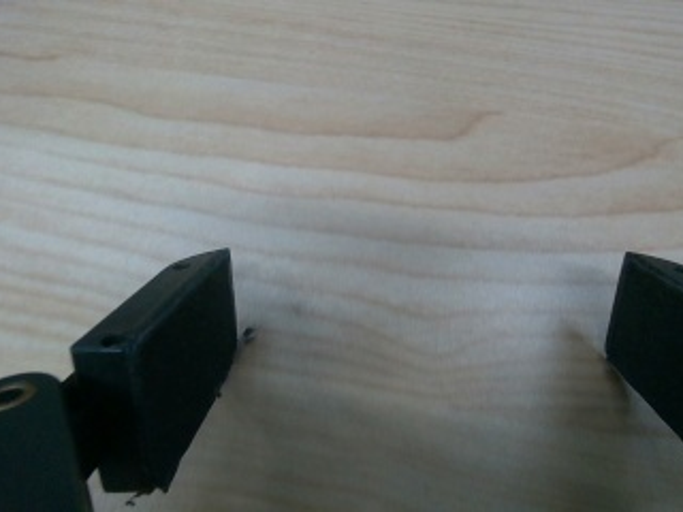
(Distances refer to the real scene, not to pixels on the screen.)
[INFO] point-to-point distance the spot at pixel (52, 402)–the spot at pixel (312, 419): 5.1 cm
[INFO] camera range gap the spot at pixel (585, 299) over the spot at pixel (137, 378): 4.4 cm
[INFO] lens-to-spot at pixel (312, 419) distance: 9.7 cm
